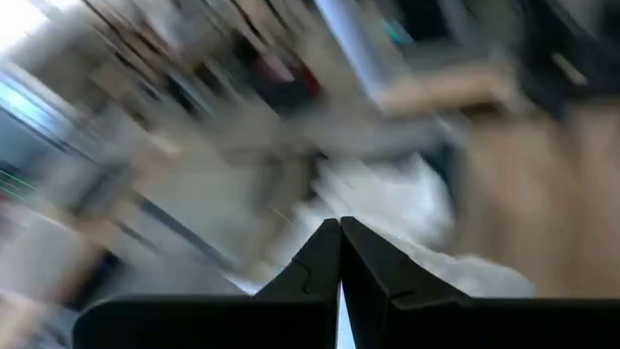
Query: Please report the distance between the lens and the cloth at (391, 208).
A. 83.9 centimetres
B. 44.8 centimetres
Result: B. 44.8 centimetres
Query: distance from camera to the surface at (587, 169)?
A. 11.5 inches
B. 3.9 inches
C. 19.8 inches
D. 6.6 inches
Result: C. 19.8 inches
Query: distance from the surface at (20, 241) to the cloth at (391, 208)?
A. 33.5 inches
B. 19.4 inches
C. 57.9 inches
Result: C. 57.9 inches
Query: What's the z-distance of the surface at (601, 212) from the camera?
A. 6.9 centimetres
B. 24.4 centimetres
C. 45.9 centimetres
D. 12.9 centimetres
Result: C. 45.9 centimetres
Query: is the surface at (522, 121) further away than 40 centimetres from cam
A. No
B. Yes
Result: B. Yes
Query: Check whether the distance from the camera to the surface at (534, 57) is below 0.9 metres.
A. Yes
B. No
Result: A. Yes
